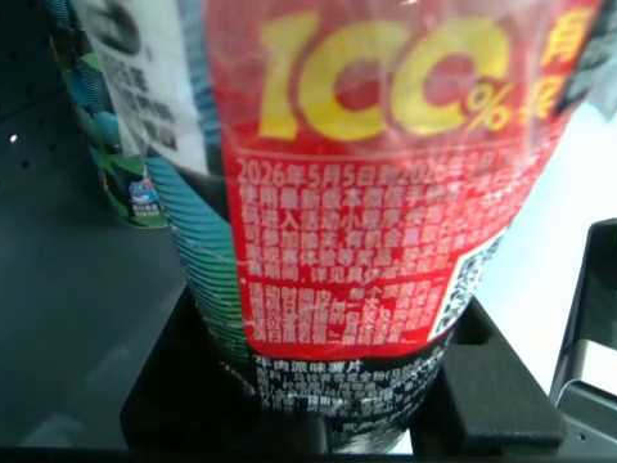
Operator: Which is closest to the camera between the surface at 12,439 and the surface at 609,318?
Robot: The surface at 12,439 is closer to the camera.
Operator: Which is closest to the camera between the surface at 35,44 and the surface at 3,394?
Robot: The surface at 3,394 is closer to the camera.
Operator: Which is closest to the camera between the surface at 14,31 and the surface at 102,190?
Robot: The surface at 14,31 is closer to the camera.
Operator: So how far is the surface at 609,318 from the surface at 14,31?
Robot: Somewhere around 57.2 cm.
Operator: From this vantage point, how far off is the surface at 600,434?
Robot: It's about 39.5 cm away.
